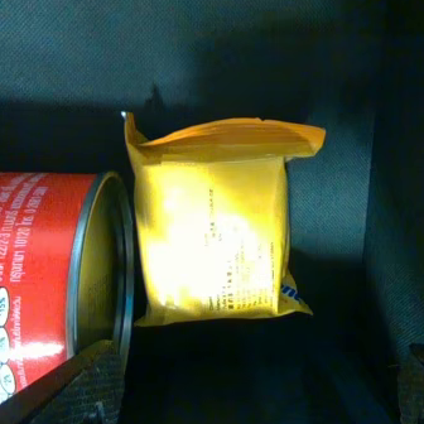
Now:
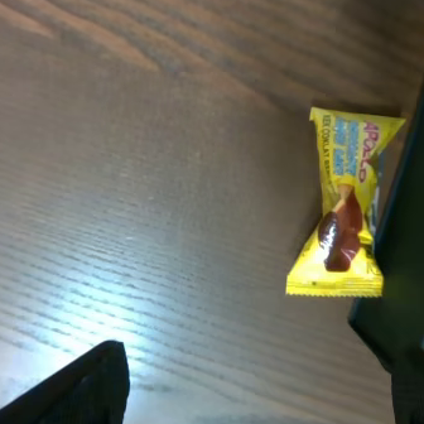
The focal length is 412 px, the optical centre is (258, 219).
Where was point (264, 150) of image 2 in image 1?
out of view
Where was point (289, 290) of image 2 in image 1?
out of view
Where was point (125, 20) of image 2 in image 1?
out of view
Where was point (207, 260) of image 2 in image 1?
out of view
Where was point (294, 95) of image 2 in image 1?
out of view
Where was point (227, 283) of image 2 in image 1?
out of view
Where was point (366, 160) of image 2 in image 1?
out of view
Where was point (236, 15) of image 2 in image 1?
out of view
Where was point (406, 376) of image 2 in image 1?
on the gripper
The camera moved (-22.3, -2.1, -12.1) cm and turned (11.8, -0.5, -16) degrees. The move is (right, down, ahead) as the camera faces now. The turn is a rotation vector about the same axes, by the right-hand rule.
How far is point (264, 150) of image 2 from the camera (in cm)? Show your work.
Match in image 1: out of view, so can't triangulate
Estimated depth ≈ 24.7 cm
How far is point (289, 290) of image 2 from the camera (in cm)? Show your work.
Match in image 1: out of view, so can't triangulate
Estimated depth ≈ 23.2 cm
